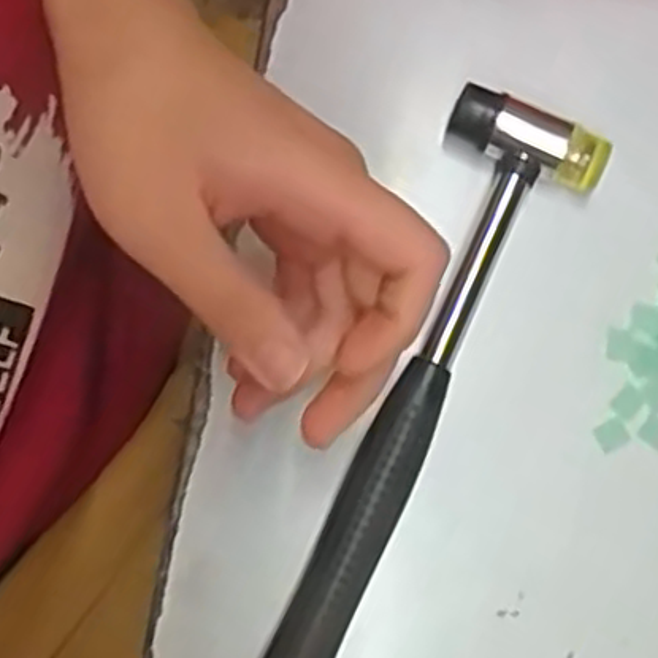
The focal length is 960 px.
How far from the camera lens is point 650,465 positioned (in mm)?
353

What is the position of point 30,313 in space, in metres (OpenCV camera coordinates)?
(-0.090, -0.005, 0.296)

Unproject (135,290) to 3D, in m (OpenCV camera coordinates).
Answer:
(-0.086, -0.018, 0.432)

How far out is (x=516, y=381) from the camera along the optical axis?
0.36m

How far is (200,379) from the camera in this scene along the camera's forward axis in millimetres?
364

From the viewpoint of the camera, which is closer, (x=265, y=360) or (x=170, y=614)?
(x=265, y=360)

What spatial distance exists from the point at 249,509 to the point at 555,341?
0.422 ft

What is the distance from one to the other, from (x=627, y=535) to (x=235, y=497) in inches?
5.62

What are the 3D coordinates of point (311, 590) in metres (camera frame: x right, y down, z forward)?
(-0.006, 0.089, 0.339)

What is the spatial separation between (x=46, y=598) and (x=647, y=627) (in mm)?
279

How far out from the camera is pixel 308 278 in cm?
29.4

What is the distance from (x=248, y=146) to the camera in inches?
9.69

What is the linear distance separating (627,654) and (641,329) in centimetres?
11.6

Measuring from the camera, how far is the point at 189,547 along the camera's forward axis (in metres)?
0.35

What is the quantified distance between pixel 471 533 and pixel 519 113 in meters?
0.16

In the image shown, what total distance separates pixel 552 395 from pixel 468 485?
0.05 metres

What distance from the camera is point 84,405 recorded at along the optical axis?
1.414 feet

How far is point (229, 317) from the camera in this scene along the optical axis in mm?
252

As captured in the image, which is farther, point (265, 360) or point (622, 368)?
point (622, 368)

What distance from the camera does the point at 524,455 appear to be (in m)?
0.35

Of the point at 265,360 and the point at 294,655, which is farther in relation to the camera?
the point at 294,655
